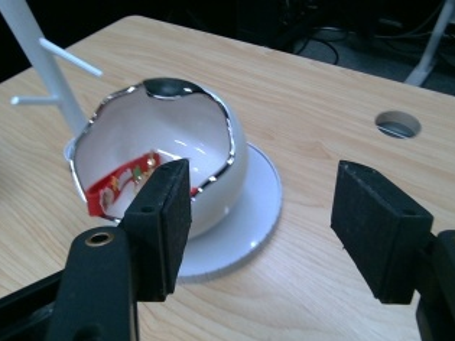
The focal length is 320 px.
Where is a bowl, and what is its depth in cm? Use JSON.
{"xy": [163, 120], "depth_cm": 28.8}
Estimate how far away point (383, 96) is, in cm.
39.5
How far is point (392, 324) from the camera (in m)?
0.225
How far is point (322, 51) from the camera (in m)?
1.679
